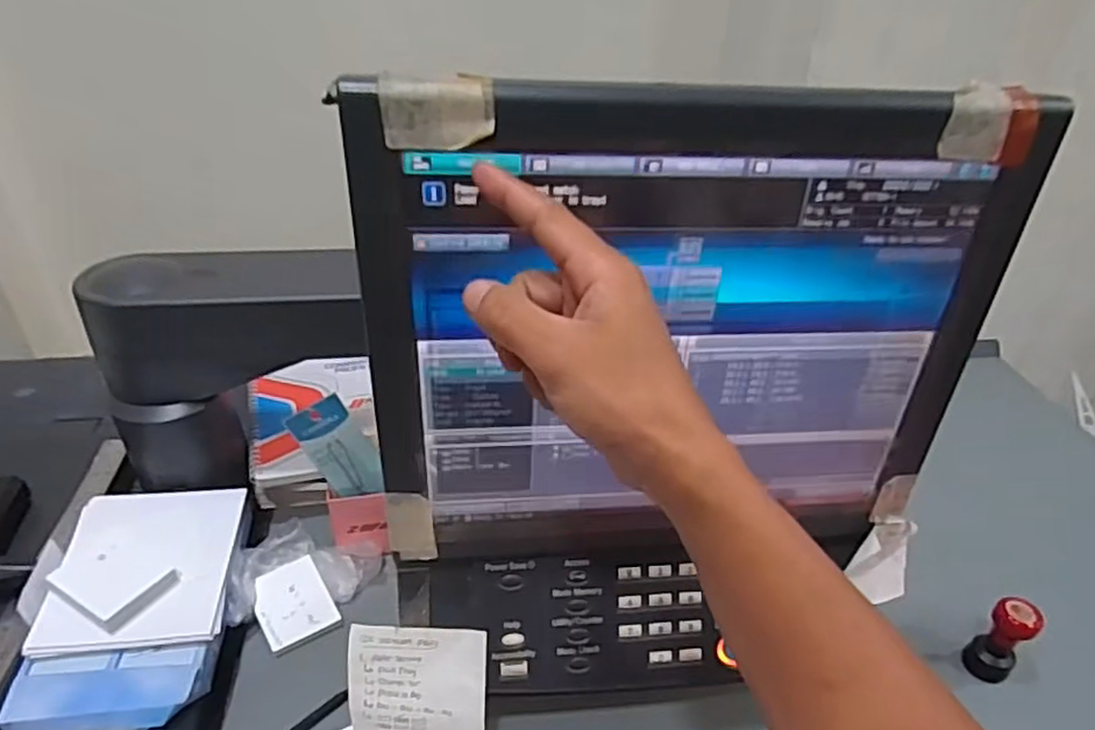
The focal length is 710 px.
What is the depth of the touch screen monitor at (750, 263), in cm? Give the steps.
Edge pixels: (337, 115), (1071, 115)
Real span ≈ 43.2 cm
Span in pixels = 1071 − 337 = 734 px
Depth = focal length × real span ÷ span in pixels = 710 × 43.2 ÷ 734 = 41.8 cm
